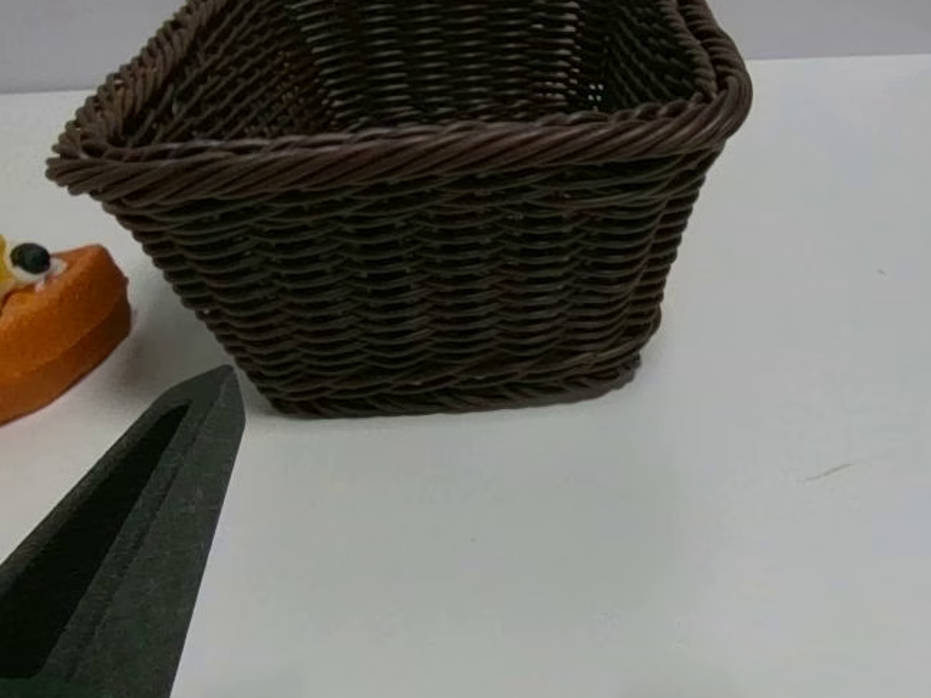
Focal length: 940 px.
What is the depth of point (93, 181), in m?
0.25
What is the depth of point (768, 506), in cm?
28.0
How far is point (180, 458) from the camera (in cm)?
10.5
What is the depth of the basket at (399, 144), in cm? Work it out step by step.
Actual size ~ 16.6 cm
Opposite edges: (95, 197), (720, 146)
Size in the image = sqrt((720 - 95)**2 + (197 - 146)**2) = 627 px
Depth = focal length * actual size / size in the image = 940 * 16.6 / 627 = 24.9 cm
